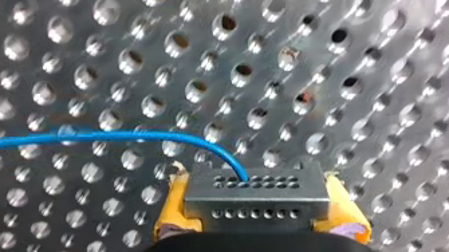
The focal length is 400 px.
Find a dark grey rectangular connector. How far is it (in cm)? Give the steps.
Pixel: (272, 203)
Edge pixels: (185, 198), (327, 196)
Size in pixels = sqrt((327 - 185)^2 + (198 - 196)^2) = 142 px
Real size: about 3.9 cm
Distance from the camera = focal length * real size / size in pixels = 400 * 3.9 / 142 = 11.0 cm
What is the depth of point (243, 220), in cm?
11.4
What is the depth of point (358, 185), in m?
0.185
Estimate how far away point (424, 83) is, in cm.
16.3
